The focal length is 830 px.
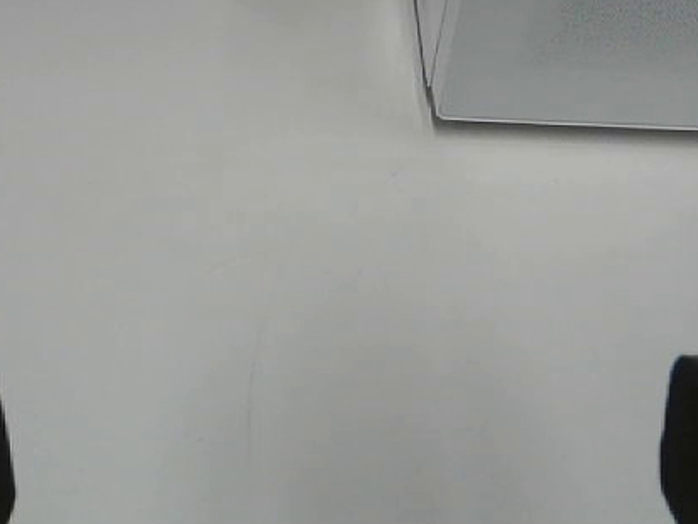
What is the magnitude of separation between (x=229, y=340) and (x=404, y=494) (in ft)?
0.364

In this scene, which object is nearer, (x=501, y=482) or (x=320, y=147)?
(x=501, y=482)

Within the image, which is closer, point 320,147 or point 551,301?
point 551,301

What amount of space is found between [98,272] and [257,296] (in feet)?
0.273

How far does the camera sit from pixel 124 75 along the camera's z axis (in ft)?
1.737

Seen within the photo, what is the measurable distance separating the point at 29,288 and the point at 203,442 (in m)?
0.126

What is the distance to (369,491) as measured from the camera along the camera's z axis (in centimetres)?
36.9

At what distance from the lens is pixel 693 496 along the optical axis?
0.382 feet

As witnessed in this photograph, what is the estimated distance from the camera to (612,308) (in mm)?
439

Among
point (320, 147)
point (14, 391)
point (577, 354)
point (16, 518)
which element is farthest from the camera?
point (320, 147)

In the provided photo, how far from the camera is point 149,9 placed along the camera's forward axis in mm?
575

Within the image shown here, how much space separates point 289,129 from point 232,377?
0.177 meters

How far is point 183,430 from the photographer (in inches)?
14.96

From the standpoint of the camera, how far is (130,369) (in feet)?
1.302

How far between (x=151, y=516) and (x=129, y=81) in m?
0.286

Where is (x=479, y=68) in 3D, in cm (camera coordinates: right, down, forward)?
(7.4, -11.0, 47.1)

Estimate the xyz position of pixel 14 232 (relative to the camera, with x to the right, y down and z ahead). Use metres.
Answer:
(-0.179, -0.016, 0.443)

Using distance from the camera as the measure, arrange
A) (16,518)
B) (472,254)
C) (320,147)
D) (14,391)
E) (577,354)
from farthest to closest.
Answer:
(320,147) → (472,254) → (577,354) → (14,391) → (16,518)

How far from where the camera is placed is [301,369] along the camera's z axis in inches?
15.90

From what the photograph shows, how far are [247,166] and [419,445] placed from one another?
19.5cm

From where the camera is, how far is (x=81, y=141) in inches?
19.29

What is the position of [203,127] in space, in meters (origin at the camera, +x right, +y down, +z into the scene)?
(-0.089, -0.082, 0.505)

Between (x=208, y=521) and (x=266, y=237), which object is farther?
(x=266, y=237)
